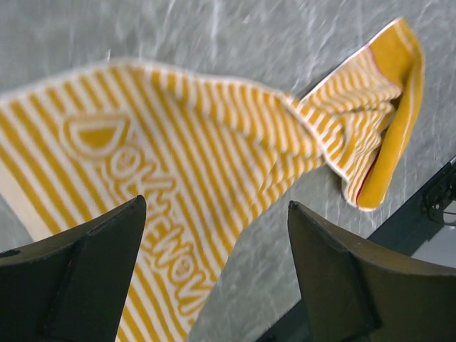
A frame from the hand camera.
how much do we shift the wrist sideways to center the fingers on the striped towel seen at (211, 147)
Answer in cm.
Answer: left 1.6 cm
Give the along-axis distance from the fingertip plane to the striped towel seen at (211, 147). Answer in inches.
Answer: 6.4 in
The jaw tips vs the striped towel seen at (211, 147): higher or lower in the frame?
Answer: lower
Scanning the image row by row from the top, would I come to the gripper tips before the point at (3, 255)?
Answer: yes
